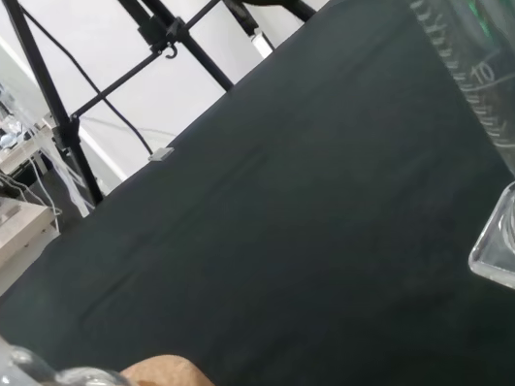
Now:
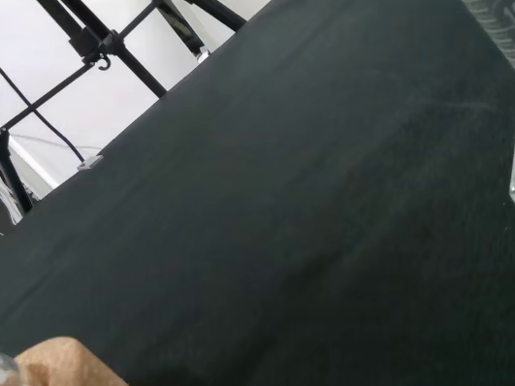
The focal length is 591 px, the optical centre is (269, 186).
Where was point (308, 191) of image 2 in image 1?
[410, 213]
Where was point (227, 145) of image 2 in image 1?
[310, 151]
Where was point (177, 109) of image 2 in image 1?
[245, 106]
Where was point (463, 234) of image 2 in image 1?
out of view
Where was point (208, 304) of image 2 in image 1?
[308, 325]
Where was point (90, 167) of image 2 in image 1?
[161, 159]
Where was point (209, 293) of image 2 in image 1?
[309, 314]
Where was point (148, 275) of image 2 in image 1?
[238, 285]
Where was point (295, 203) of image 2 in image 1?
[395, 224]
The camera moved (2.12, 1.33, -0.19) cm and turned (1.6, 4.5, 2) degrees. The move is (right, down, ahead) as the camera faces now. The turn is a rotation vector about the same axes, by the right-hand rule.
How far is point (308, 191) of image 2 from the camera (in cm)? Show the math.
Same point in image 1: (410, 213)
Lens distortion: small
Corrected for the turn = (410, 213) rotated by (-1.6, -4.5, -2) degrees = (363, 225)
Parallax in x = 363 − 308 = 55 px
Pixels from centre = 363 − 269 = 94 px
Depth = (focal length × move right − pixels from centre × move ahead) / parallax = (591 × 2.12 − 94 × (-0.19)) / 55 = (1252.92 − (-17.86)) / 55 = 1270.78 / 55 = 23.1 cm
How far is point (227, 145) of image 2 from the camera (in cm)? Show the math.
Same point in image 1: (310, 151)
Lens distortion: small
Corrected for the turn = (310, 151) rotated by (-1.6, -4.5, -2) degrees = (263, 167)
Parallax in x = 263 − 227 = 36 px
Pixels from centre = 263 − 269 = -6 px
Depth = (focal length × move right − pixels from centre × move ahead) / parallax = (591 × 2.12 − (-6) × (-0.19)) / 36 = (1252.92 − 1.14) / 36 = 1251.78 / 36 = 34.8 cm
